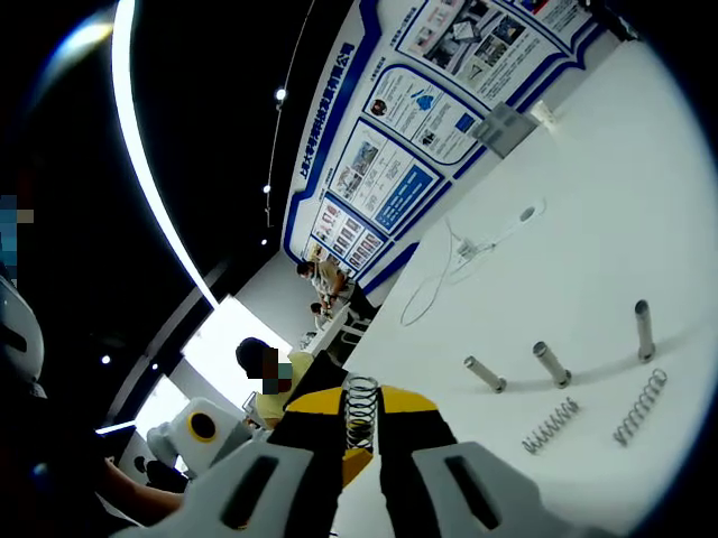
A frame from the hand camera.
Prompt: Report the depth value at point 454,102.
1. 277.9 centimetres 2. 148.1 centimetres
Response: 2

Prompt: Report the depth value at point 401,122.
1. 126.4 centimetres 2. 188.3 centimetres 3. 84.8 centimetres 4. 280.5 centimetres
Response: 2

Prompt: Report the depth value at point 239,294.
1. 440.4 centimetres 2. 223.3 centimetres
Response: 1

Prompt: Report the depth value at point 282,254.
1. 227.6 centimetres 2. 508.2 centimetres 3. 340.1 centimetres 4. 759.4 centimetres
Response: 2

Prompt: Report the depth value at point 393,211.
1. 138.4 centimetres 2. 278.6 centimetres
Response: 2

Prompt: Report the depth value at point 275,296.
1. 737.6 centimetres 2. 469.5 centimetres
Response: 2

